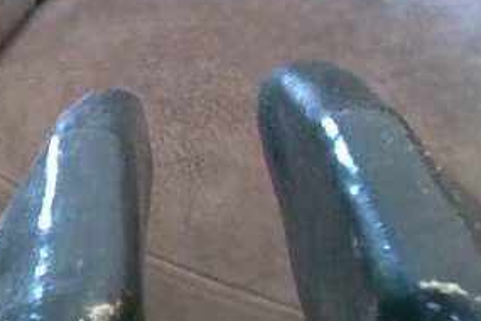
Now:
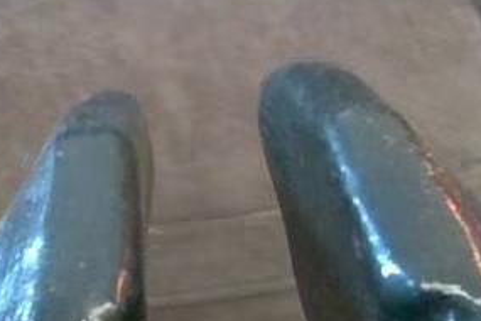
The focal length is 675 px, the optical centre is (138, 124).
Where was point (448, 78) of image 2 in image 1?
out of view
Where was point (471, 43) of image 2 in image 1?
out of view
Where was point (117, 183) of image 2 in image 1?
on the gripper
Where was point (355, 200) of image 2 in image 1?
on the gripper
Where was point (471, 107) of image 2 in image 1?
out of view
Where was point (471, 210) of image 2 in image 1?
on the gripper
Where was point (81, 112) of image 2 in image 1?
on the gripper
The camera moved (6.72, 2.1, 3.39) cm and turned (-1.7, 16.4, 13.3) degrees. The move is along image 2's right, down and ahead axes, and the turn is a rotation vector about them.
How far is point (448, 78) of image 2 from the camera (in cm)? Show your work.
In image 1: out of view, so can't triangulate
Estimated depth ≈ 34.3 cm
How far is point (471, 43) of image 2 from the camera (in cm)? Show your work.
In image 1: out of view, so can't triangulate
Estimated depth ≈ 36.2 cm
